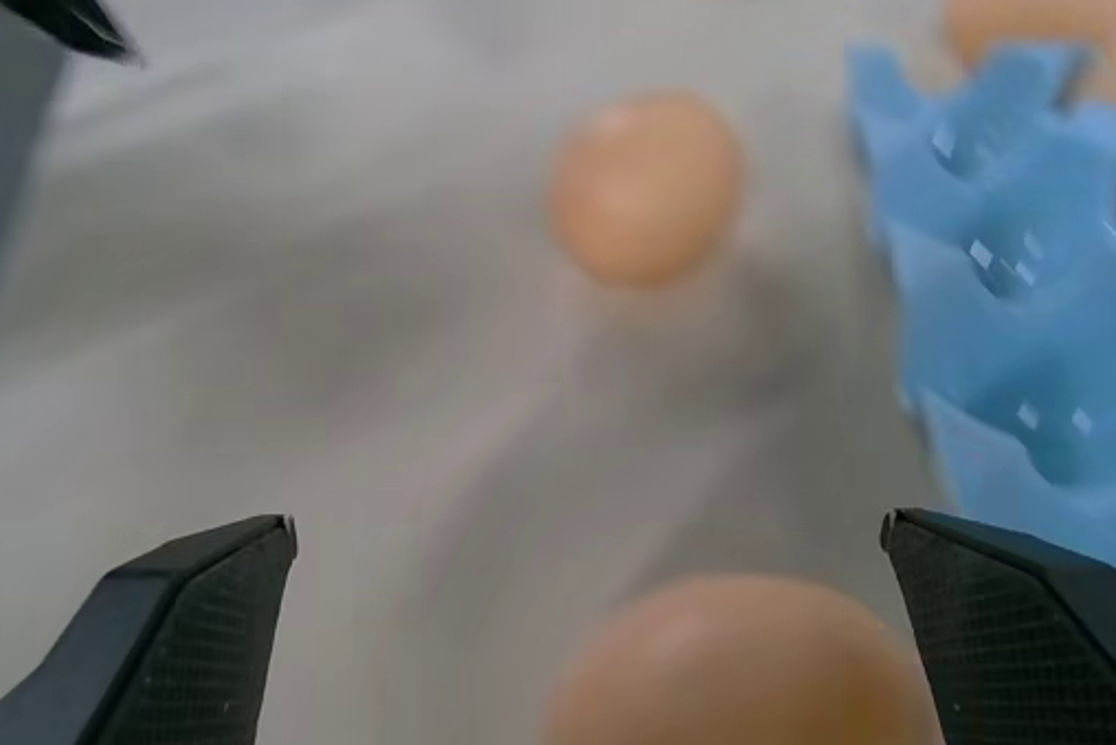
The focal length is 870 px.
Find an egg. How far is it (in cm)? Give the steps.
Position in the image: (646, 179)
Edges: (646, 95), (646, 286)
Span in pixels = 286 - 95 = 191 px
True span ≈ 4.1 cm
Distance from the camera = focal length · true span / span in pixels = 870 · 4.1 / 191 = 18.7 cm
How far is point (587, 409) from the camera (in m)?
0.179
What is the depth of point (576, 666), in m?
0.133
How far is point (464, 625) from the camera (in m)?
0.143
